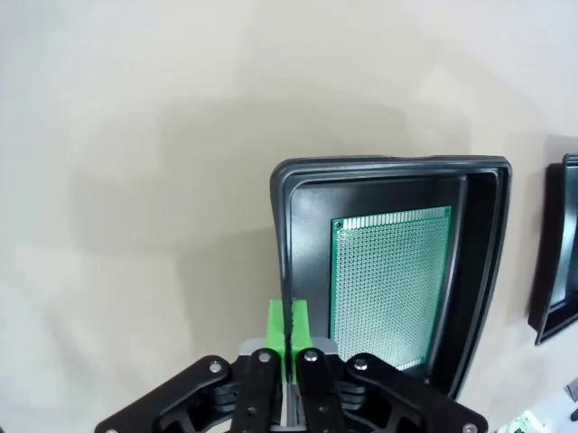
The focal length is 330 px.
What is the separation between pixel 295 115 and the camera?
7.39 inches

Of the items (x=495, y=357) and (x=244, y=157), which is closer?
(x=244, y=157)

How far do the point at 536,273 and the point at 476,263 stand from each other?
0.171m

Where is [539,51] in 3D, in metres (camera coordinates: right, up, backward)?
(0.227, 0.154, -0.202)

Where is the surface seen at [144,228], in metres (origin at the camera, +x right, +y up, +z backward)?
(-0.090, -0.005, -0.189)

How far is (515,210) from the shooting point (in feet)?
0.766

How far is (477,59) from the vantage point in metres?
0.196

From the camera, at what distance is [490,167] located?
13.8 centimetres

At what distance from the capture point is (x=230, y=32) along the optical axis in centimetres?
16.9

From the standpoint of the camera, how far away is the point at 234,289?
0.208 m

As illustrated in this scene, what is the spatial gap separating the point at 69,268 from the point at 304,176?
178 millimetres

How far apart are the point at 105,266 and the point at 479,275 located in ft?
0.760

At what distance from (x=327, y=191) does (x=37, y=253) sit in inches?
7.84

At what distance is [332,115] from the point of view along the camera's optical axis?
191 mm

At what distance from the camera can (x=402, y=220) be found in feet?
0.524

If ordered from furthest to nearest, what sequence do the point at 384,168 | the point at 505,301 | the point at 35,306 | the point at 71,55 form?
the point at 505,301 > the point at 35,306 > the point at 71,55 > the point at 384,168

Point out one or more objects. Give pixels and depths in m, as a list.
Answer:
- BCB (390,284): 0.169 m

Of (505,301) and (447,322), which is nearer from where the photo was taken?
(447,322)
